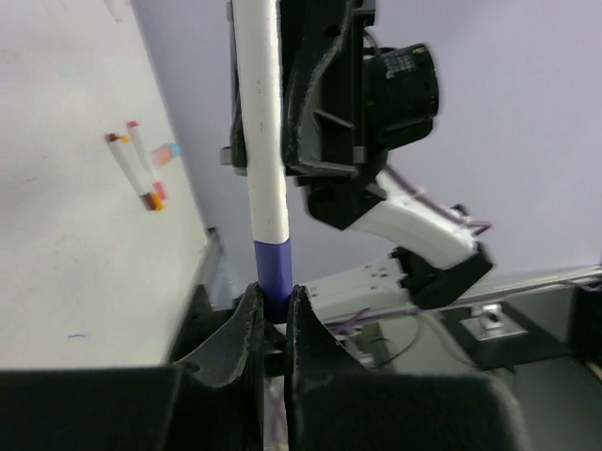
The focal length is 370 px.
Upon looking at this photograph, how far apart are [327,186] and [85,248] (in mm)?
249

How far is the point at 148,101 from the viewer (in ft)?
1.90

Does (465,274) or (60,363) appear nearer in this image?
(60,363)

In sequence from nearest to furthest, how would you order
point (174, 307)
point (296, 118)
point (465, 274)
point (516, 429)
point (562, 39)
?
1. point (516, 429)
2. point (296, 118)
3. point (465, 274)
4. point (174, 307)
5. point (562, 39)

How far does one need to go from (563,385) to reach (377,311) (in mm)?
2134

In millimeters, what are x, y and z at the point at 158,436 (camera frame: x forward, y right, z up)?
(38, -16, -22)

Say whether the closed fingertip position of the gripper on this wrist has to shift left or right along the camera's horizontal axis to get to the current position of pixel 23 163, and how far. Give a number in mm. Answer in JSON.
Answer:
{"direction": "left", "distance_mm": 226}

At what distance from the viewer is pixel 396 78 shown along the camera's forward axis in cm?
26.4

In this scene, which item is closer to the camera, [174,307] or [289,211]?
[174,307]

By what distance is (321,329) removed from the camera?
9.7 centimetres

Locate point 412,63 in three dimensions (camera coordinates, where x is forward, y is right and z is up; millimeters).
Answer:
(262, 76, 119)

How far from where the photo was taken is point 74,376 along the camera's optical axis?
1.32 inches

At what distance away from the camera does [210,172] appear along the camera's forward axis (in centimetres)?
76.8

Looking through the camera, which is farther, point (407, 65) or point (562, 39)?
point (562, 39)

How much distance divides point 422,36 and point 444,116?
0.15 metres

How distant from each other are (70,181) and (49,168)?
2.7 cm

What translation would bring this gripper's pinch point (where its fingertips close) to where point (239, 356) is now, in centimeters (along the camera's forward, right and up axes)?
(-6.7, -0.7, -0.4)

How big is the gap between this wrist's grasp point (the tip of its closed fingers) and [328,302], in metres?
0.42

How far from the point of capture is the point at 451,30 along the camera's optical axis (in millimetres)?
655

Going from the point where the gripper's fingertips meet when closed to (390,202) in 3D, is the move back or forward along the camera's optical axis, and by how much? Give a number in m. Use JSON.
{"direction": "forward", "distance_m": 0.224}

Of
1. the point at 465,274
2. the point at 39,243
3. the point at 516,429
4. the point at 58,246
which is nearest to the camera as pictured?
the point at 516,429

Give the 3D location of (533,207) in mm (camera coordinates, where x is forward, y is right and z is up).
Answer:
(817, 511, 48)

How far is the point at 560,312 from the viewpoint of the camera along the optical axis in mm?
2247

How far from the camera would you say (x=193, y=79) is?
0.69 m

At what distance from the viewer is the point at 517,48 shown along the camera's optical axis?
0.67m

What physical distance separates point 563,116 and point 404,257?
0.51 meters

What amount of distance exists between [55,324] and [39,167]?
0.14m
